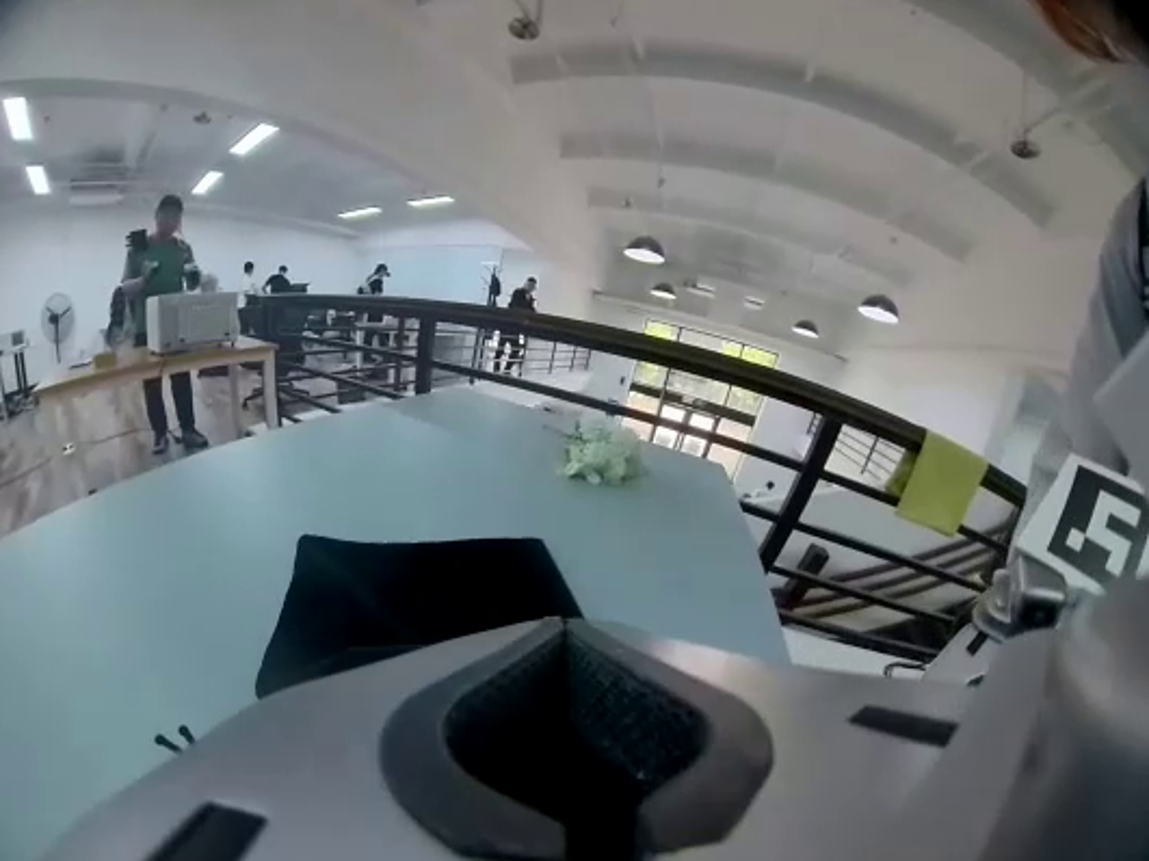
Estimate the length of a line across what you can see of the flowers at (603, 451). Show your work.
True size ~ 12.9 cm
Edge pixels: (565, 451), (639, 451)
Size in pixels = 639 - 565 = 74 px
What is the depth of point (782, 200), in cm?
311.0
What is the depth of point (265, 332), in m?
1.53
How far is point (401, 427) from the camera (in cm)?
59.1
